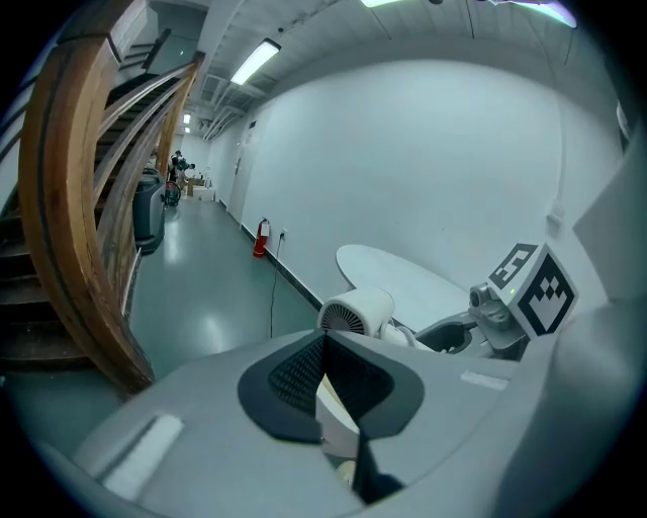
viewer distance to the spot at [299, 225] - 143.1 cm
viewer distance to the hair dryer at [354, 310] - 15.4 cm
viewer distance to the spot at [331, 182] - 115.5 cm
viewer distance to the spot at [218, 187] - 397.0 cm
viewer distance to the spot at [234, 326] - 92.4 cm
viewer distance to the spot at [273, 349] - 7.2 cm
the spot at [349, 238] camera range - 107.7 cm
